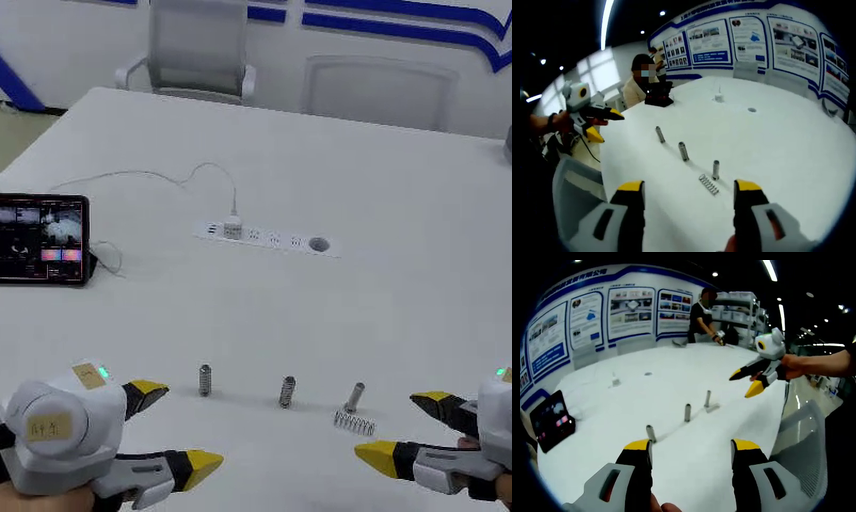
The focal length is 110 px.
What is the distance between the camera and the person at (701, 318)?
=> Around 1286 mm.
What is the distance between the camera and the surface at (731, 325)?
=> Around 2454 mm.
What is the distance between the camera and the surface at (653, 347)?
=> Around 1099 mm.
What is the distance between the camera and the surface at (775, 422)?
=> Around 294 mm.
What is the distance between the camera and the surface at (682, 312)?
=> Around 2201 mm.
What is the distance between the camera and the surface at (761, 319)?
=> Around 2329 mm.
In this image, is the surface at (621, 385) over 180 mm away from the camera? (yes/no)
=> yes
